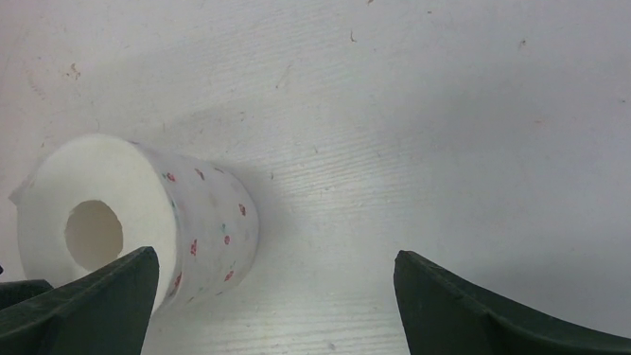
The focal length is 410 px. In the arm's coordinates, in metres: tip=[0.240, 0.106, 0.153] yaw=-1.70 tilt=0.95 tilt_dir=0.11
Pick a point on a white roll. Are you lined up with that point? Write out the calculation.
White roll: pixel (113, 196)
Where the gripper would land if lowered vertically: (344, 237)
Offset right in the image ≈ -0.103 m
Offset up in the image ≈ 0.025 m
Image right, in the arm's axes = (cos(yaw), sin(yaw)) = (cos(-1.70), sin(-1.70)) = (-0.129, -0.992)
Image up, in the arm's axes = (-sin(yaw), cos(yaw)) = (0.992, -0.129)
Move = offset right * image right + offset up * image up = -0.103 * (-0.129, -0.992) + 0.025 * (0.992, -0.129) = (0.038, 0.099) m
New position = tip + move = (0.240, 0.106) + (0.038, 0.099) = (0.278, 0.205) m
Distance to move = sqrt(0.038^2 + 0.099^2) = 0.106 m
Lined up (within 0.02 m)? 0.106 >= 0.02, so no
